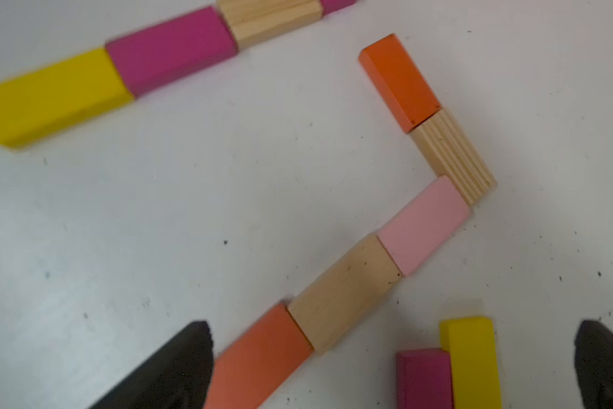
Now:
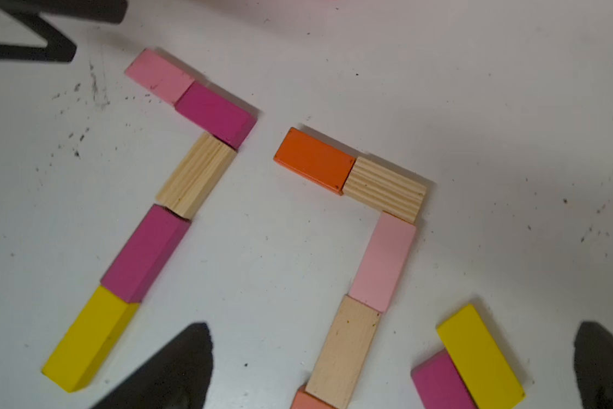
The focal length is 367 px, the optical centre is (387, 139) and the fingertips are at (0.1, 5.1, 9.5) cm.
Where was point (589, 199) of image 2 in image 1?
out of view
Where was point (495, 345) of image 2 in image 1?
[495, 373]
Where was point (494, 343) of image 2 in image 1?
[495, 370]
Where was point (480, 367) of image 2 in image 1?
[473, 387]
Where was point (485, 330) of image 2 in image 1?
[492, 350]
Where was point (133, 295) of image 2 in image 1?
[136, 85]
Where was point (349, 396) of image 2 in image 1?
[332, 342]
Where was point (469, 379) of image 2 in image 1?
[458, 392]
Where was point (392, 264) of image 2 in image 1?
[433, 233]
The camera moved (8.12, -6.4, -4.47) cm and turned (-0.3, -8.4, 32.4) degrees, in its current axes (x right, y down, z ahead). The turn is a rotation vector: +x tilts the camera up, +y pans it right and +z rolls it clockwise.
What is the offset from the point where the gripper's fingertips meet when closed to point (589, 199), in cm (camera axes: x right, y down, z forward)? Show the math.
Same point in image 1: out of view, so can't triangulate
Depth ≈ 29.6 cm
Right of the camera ≈ 16.3 cm
Down from the camera ≈ 4.5 cm
Offset = (right, down, depth) − fingertips = (16.3, 4.5, 29.6) − (0.1, 5.1, 9.5) = (16.2, -0.6, 20.1) cm
Between the fingers? no
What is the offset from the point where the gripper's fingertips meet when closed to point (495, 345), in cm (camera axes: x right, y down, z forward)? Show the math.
Same point in image 1: (495, 373)
Lens distortion: small
Without the rotation = (495, 373) rotated by (0.3, 8.4, -32.4) degrees = (674, 272)
Disparity in x = 674 − 495 = 179 px
Pixels from centre = 674 − 387 = 287 px
Depth = (focal length × move right − pixels from centre × move ahead) ÷ disparity = (367 × 8.12 − 287 × (-4.47)) ÷ 179 = (2980.04 − (-1282.89)) ÷ 179 = 4262.93 ÷ 179 = 23.8 cm
Right of the camera ≈ 7.0 cm
Down from the camera ≈ 12.5 cm
Offset = (right, down, depth) − fingertips = (7.0, 12.5, 23.8) − (0.1, 5.1, 9.5) = (6.9, 7.4, 14.3) cm
Between the fingers? no
